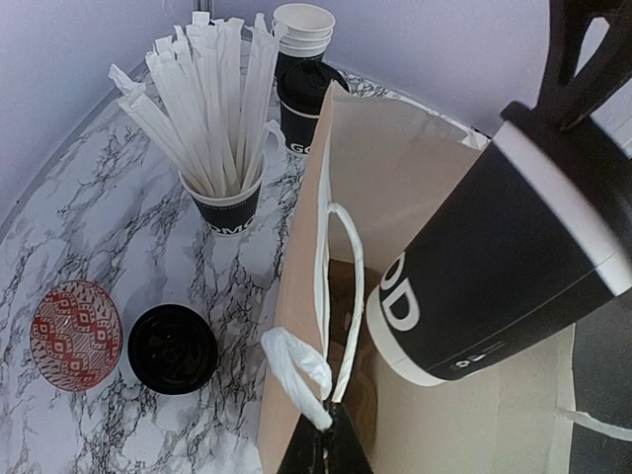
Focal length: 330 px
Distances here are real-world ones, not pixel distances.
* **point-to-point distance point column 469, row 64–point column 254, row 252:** 516 mm
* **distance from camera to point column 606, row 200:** 72 mm
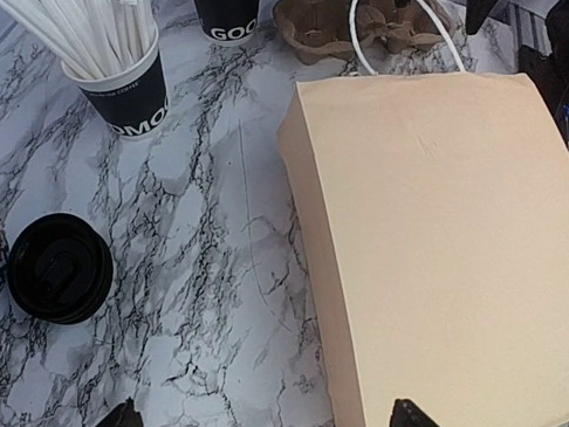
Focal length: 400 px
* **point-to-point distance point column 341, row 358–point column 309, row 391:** 86 mm
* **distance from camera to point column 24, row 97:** 400 mm
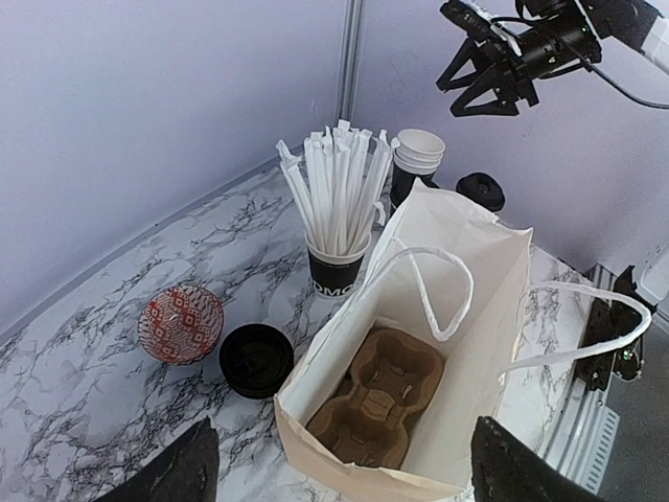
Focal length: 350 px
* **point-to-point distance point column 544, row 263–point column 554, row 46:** 441 mm
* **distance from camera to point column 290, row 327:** 486 mm
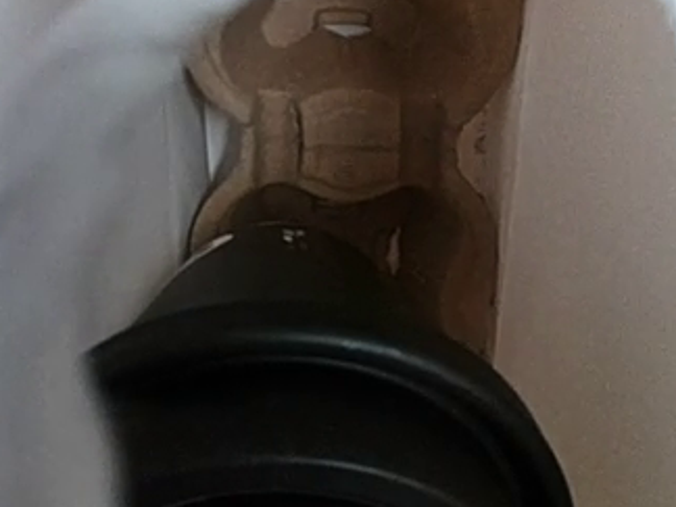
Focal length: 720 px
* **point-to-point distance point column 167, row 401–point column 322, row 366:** 19 mm
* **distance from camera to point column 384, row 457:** 76 mm
